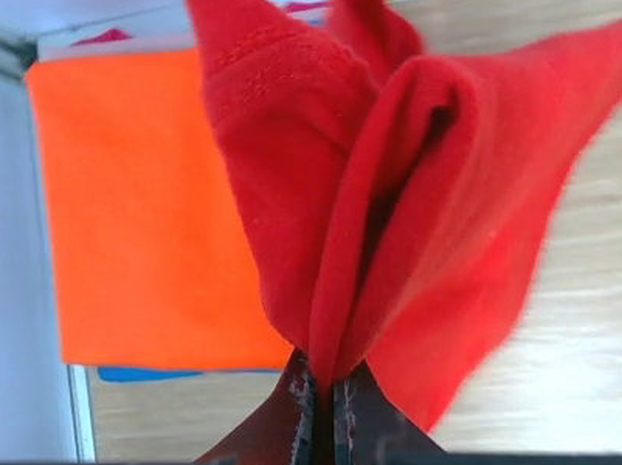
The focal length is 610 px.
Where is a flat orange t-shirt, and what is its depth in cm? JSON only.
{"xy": [141, 216], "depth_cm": 38.8}
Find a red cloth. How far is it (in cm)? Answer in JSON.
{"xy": [388, 200], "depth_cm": 13.7}
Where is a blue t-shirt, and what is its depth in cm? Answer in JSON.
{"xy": [141, 372], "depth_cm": 40.6}
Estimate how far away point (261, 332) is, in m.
0.36
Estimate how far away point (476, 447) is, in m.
0.41
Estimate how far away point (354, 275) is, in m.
0.14
